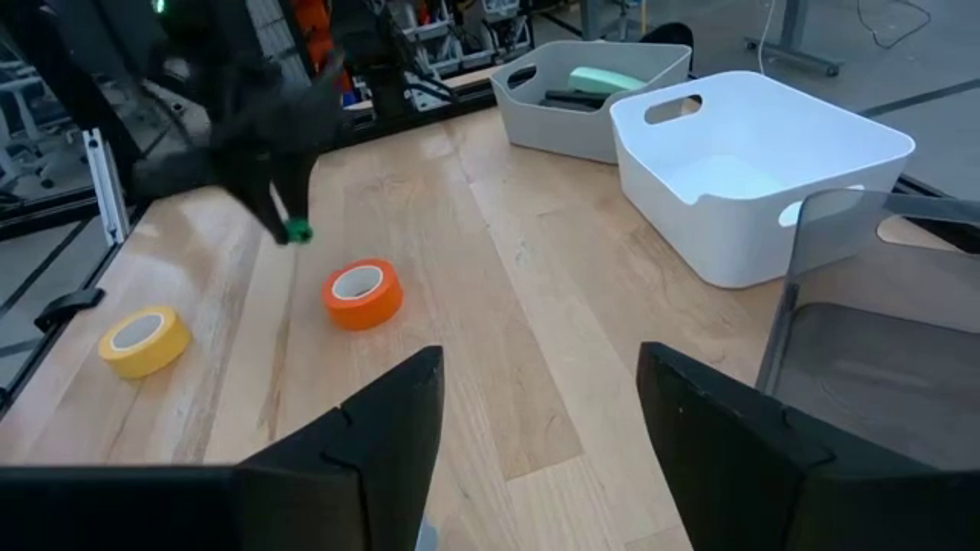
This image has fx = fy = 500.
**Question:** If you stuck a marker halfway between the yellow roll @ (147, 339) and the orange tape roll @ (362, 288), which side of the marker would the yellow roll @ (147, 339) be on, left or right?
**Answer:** left

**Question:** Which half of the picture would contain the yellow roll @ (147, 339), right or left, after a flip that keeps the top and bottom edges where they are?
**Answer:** right

